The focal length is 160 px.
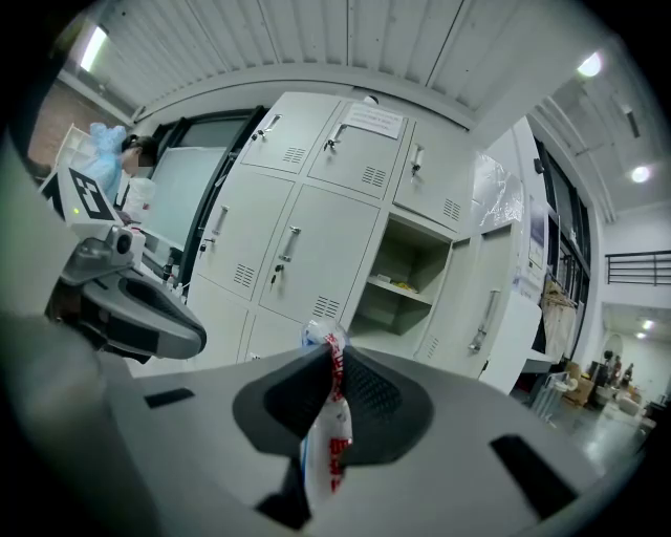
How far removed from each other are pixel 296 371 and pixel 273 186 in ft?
1.881

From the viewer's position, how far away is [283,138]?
49.3 cm

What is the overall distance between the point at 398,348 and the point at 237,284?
620 mm

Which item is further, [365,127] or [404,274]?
[404,274]

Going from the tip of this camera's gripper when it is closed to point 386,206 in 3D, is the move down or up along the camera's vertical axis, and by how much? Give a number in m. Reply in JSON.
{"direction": "up", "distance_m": 0.250}

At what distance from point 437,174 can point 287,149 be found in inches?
21.75

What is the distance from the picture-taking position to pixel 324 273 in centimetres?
47.4

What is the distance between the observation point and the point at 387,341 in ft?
1.876

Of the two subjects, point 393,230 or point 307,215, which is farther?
point 393,230

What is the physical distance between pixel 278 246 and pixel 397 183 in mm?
445

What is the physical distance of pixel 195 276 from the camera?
19.36 inches

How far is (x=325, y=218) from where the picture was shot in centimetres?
47.7

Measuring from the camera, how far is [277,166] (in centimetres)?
48.9

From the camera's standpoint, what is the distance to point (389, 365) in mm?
78

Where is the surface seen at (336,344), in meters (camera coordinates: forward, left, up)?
(0.111, 0.002, -0.057)

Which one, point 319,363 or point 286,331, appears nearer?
point 319,363

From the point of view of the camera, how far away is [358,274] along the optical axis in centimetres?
47.0

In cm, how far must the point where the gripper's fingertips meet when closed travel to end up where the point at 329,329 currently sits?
1.4

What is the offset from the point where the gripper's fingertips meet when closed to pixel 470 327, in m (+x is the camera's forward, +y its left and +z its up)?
(0.180, -0.306, -0.082)

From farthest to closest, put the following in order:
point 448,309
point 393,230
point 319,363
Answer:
1. point 393,230
2. point 448,309
3. point 319,363

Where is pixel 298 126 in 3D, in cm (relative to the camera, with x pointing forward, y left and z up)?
(49.2, 15.9, 56.1)

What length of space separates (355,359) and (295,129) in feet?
2.446

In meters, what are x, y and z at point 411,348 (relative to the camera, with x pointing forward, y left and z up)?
(0.565, -0.293, -0.325)

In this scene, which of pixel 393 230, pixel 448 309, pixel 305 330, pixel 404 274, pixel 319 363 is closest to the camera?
pixel 319 363

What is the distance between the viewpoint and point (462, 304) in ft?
1.090

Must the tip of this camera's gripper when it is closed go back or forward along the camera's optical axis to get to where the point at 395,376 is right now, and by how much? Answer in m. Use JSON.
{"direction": "back", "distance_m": 0.042}

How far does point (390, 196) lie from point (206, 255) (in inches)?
27.16
